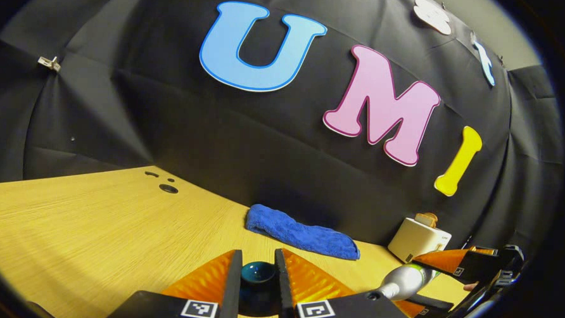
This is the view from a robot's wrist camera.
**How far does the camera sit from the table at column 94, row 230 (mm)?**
About 171 mm

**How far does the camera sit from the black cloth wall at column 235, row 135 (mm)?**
About 541 mm

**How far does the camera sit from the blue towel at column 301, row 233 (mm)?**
About 491 mm

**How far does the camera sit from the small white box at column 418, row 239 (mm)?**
About 515 mm

